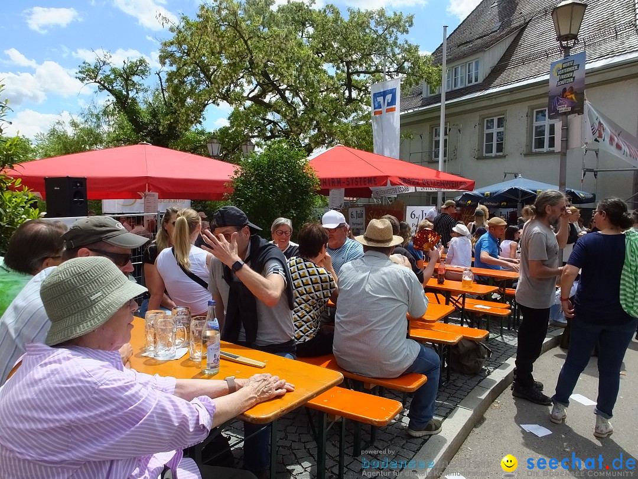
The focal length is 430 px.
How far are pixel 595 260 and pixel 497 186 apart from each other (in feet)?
36.0

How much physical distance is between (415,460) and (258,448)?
3.84 feet

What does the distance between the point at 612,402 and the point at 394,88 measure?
8.29 meters

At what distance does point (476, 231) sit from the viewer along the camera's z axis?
29.4 feet

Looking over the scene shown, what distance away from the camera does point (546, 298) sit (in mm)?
4207

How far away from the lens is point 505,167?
18.2 m

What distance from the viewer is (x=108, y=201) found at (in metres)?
11.9

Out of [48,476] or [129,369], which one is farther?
[129,369]

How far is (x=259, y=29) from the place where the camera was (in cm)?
1545

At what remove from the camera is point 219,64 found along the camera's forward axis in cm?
1527

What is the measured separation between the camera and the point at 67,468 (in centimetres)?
139

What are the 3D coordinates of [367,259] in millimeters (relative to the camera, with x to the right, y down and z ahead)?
(379, 156, 3406)

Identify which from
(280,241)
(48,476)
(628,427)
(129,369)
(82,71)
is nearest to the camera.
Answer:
(48,476)

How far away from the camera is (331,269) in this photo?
14.5ft

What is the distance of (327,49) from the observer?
59.2 feet

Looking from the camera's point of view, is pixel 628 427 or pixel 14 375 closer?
pixel 14 375

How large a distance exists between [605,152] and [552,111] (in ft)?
32.7

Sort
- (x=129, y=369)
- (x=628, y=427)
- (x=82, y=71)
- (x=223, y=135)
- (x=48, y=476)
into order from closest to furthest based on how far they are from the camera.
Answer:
(x=48, y=476)
(x=129, y=369)
(x=628, y=427)
(x=223, y=135)
(x=82, y=71)

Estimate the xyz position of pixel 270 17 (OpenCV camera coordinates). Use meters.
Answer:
(-1.96, -8.93, 17.41)

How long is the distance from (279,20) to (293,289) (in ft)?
55.1

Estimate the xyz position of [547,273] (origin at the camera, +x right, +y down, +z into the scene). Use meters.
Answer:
(2.16, 0.32, 4.09)

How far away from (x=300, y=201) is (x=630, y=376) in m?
4.78

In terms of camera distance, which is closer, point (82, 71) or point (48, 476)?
point (48, 476)
